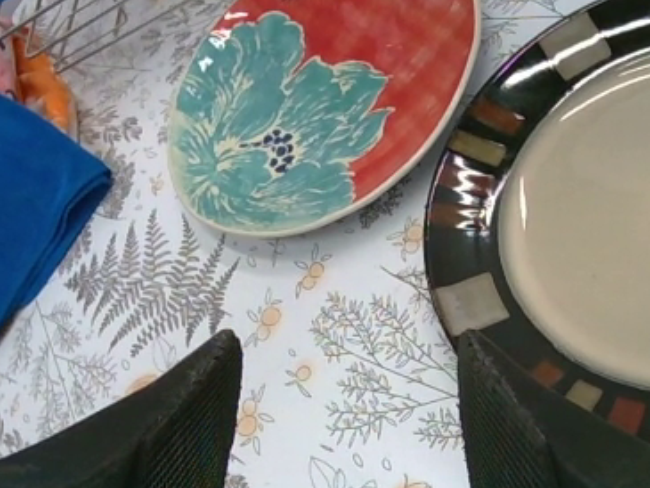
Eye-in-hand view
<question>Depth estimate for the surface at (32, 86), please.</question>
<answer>0.621 m</answer>
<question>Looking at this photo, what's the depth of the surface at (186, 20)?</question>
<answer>0.564 m</answer>
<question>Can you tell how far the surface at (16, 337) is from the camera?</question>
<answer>0.512 m</answer>
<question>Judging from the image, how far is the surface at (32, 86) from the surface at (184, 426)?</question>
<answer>0.594 m</answer>
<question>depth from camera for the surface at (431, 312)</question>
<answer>0.340 m</answer>
